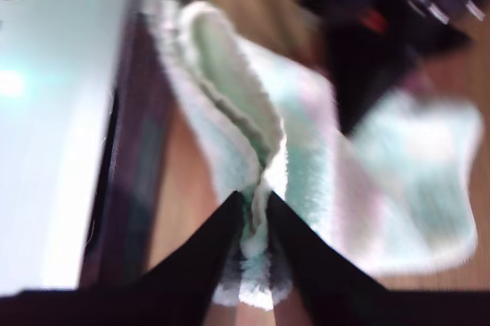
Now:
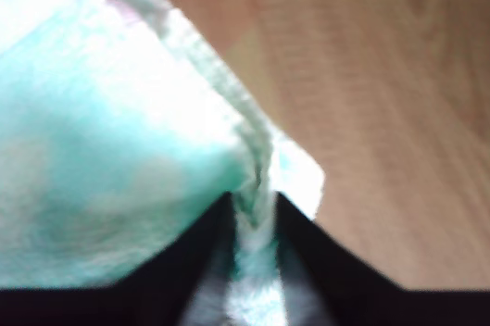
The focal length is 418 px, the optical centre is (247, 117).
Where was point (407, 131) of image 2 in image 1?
[486, 158]
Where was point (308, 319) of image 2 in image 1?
on the gripper
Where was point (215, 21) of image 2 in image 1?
hidden
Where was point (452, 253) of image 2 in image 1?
[486, 237]
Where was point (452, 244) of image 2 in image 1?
[488, 232]
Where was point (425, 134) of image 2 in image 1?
out of view
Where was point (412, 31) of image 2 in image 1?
out of view
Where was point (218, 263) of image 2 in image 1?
on the gripper
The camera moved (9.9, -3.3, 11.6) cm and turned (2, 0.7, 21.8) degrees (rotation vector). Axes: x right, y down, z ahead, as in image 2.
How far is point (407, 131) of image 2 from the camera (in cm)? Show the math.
Match in image 1: (486, 158)
Lens distortion: small
With the camera's turn undone = (486, 158) rotated by (-2, -0.7, -21.8) degrees = (480, 82)
Parallax in x = 480 − 407 = 73 px
Pixels from centre = 480 − 247 = 233 px
Depth = (focal length × move right − pixels from centre × move ahead) ÷ parallax = (418 × 9.9 − 233 × 11.6) ÷ 73 = (4138.2 − 2702.8) ÷ 73 = 1435.4 ÷ 73 = 19.7 cm
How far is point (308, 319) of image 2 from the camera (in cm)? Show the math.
Match in image 1: it moves with the camera, so can't triangulate
Depth by eye ≈ 8.7 cm
